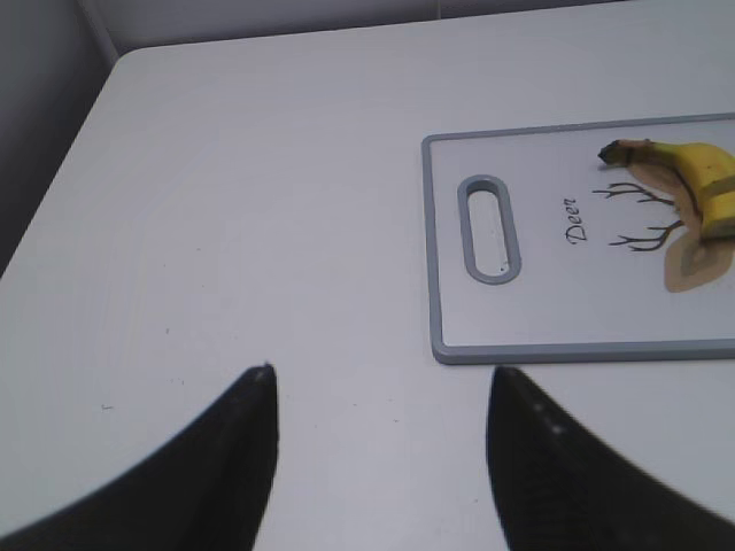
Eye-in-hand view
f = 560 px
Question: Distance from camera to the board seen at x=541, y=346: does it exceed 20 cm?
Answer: yep

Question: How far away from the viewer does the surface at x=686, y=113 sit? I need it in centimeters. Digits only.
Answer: 49.6

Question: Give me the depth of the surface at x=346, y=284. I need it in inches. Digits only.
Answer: 16.5

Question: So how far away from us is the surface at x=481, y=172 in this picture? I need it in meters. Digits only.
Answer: 0.471

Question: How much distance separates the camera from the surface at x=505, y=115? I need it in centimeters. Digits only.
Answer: 52.4

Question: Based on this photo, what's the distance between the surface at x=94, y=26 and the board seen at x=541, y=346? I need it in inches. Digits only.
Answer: 24.7

